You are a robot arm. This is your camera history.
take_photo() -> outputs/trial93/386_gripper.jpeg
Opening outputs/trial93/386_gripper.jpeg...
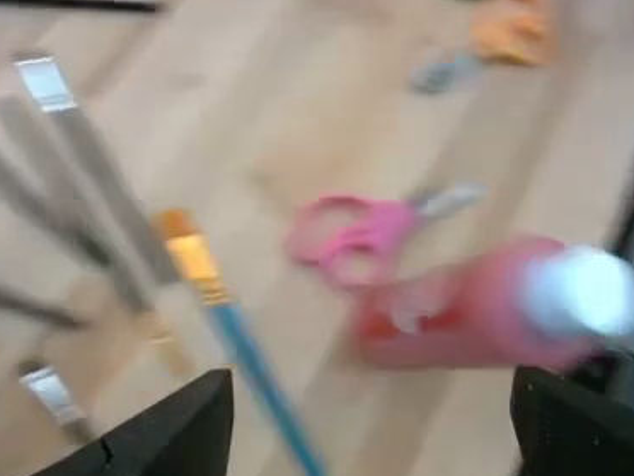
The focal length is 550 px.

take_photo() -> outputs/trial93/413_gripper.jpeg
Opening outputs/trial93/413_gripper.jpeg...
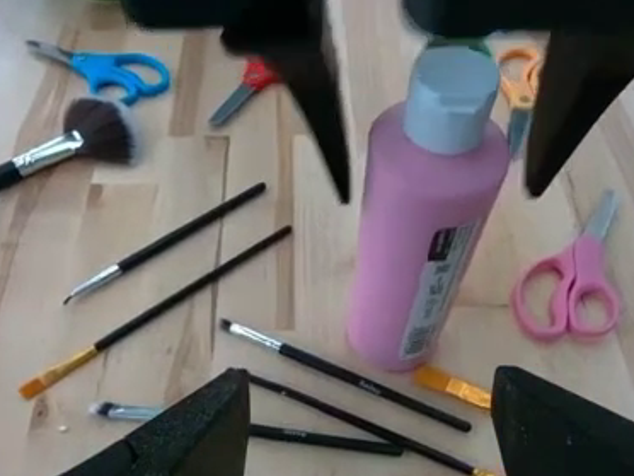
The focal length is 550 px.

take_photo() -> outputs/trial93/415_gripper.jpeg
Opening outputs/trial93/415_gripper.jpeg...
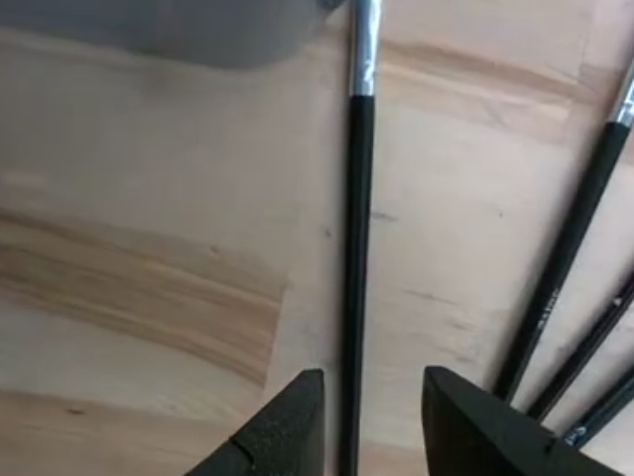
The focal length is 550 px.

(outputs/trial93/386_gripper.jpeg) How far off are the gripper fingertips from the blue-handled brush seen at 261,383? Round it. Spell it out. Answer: nineteen centimetres
